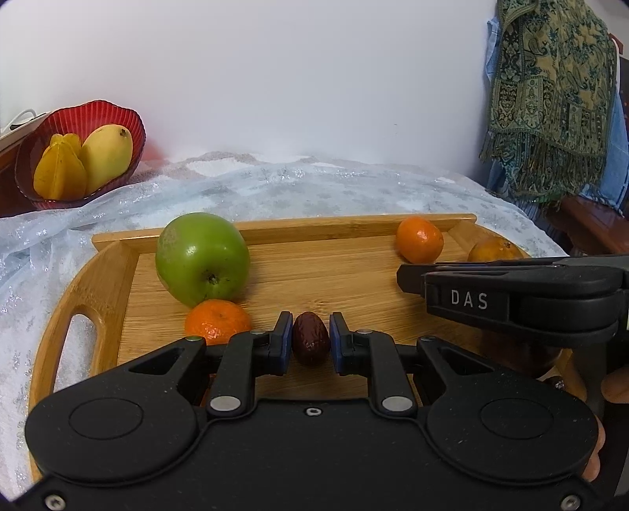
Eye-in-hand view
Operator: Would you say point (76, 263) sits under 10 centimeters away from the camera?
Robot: no
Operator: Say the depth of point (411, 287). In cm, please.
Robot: Its depth is about 18.7 centimeters.
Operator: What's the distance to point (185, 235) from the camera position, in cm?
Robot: It's about 15.1 centimeters away.
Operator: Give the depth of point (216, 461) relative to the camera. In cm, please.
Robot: It's 4.2 centimeters away.
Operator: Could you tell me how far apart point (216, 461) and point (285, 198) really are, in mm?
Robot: Close to 308 millimeters.
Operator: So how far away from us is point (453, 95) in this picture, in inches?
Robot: I'd estimate 20.8 inches.
